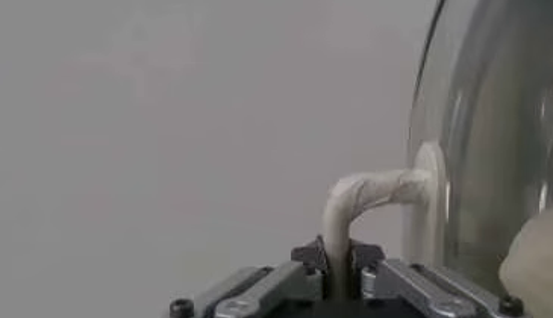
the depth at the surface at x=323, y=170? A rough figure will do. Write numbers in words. five hundred thirty-eight millimetres
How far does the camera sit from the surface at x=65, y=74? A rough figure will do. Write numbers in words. five hundred thirty-seven millimetres
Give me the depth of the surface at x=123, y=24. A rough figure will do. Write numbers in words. five hundred thirty-three millimetres
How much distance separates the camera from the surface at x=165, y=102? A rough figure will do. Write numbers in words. five hundred thirty-seven millimetres
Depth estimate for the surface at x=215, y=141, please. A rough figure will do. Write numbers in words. five hundred thirty-nine millimetres
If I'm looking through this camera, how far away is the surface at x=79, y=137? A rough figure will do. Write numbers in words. five hundred forty-two millimetres
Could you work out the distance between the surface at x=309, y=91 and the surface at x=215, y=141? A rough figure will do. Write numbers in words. one hundred fourteen millimetres
